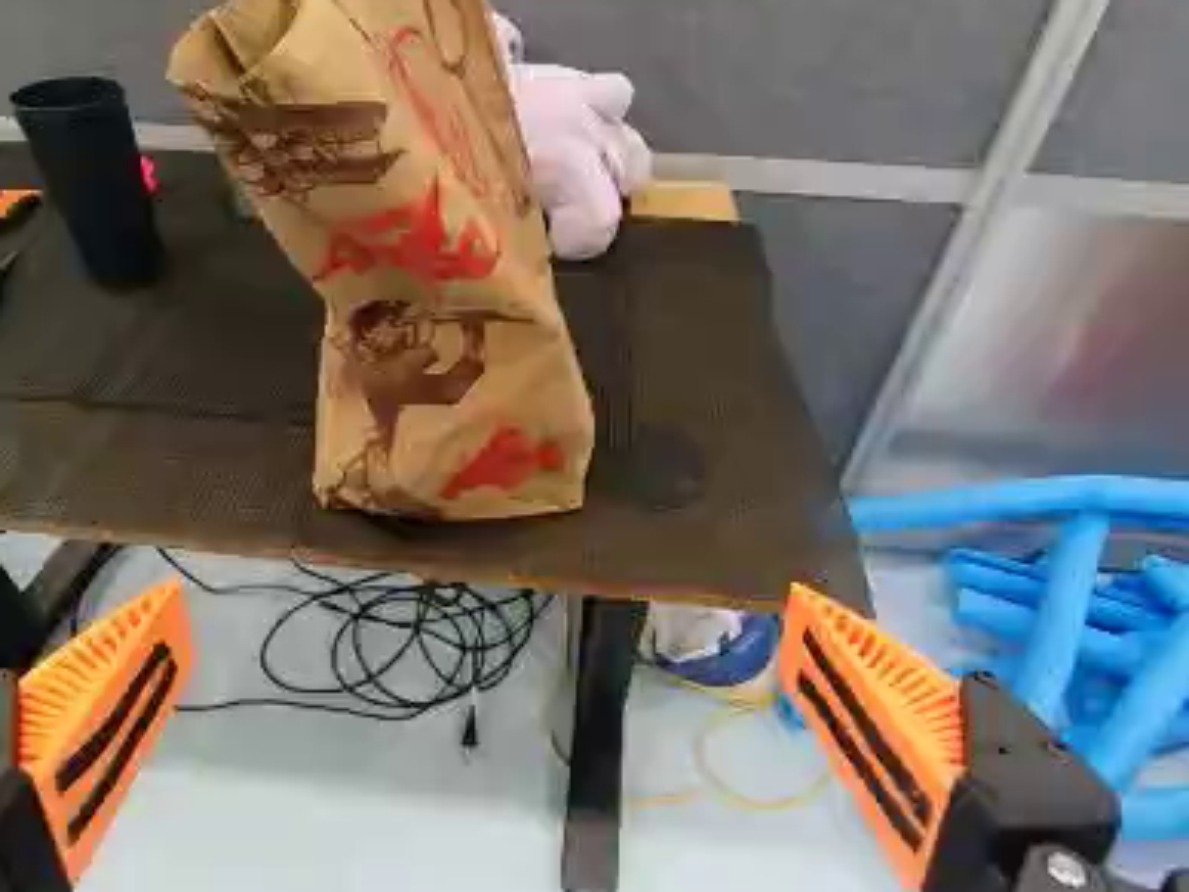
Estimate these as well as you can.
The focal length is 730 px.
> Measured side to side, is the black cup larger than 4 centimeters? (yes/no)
yes
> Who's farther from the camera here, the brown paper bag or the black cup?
the black cup
